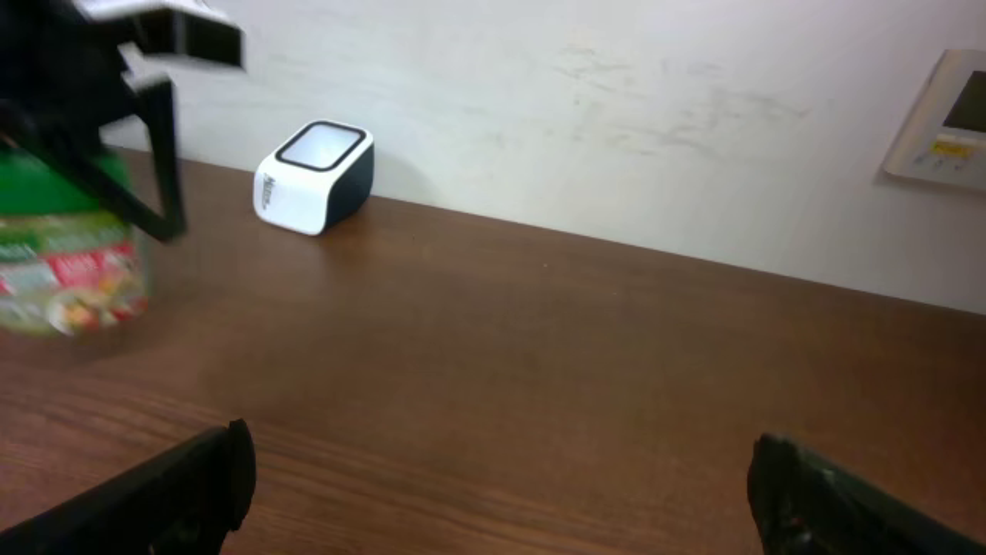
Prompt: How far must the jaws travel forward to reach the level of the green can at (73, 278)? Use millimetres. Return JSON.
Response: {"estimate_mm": 156}

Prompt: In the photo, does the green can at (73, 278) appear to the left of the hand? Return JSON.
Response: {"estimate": true}

